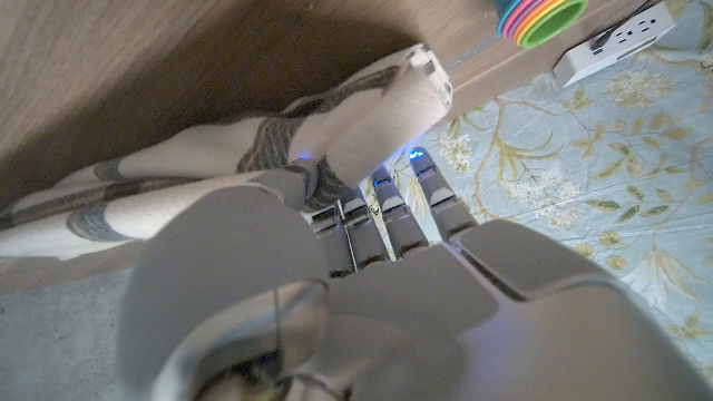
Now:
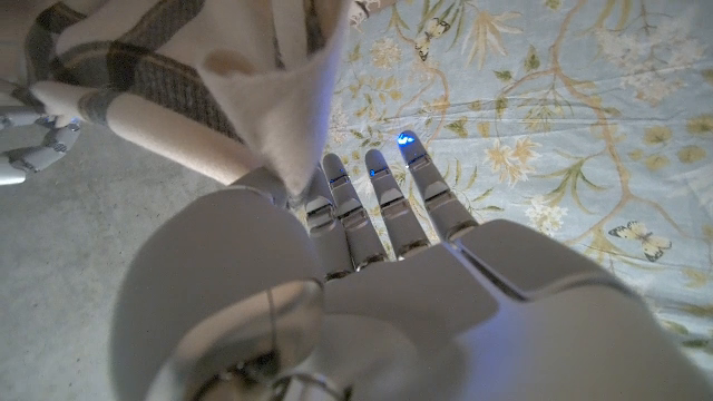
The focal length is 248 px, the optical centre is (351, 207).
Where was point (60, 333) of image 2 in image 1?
out of view
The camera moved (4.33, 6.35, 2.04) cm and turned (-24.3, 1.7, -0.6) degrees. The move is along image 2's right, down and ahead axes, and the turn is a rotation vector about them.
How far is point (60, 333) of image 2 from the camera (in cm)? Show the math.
Match in image 1: out of view, so can't triangulate
Depth by eye ≈ 76.1 cm
